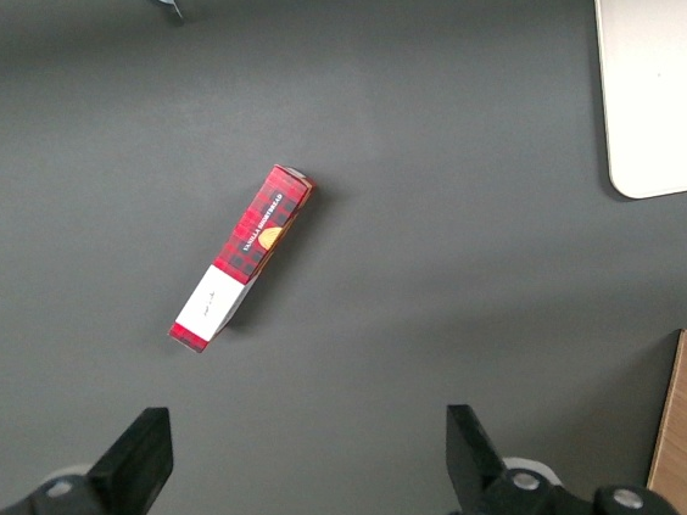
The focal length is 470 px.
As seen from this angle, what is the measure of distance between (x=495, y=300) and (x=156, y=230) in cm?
41.0

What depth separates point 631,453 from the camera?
0.599 meters

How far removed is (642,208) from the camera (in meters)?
0.546

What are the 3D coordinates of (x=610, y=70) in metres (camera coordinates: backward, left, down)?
(-0.521, -0.295, -0.207)

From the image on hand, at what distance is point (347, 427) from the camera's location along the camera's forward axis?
595 mm

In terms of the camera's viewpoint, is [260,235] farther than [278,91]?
No

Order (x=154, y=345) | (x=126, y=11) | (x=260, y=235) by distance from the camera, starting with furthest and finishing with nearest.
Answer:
(x=154, y=345)
(x=126, y=11)
(x=260, y=235)

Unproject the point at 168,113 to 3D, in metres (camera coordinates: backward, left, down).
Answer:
(-0.531, 0.198, -0.163)

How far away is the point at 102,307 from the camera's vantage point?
1.866ft

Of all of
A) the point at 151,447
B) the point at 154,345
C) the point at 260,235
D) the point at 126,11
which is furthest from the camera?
the point at 154,345

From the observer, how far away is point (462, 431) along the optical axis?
0.401ft

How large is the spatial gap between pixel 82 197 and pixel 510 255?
507mm

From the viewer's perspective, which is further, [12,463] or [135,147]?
[12,463]

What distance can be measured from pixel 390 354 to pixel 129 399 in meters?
0.333

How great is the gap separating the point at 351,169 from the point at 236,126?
13.9cm

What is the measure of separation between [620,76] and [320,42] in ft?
1.095

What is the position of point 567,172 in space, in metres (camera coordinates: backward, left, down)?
(-0.540, -0.255, -0.098)

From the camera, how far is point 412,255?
0.557 metres

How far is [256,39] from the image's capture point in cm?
51.7

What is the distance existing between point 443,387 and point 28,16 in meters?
0.638

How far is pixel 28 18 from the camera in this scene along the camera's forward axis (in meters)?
0.513

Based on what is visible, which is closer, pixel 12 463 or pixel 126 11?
pixel 126 11

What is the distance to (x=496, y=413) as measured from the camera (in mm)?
592
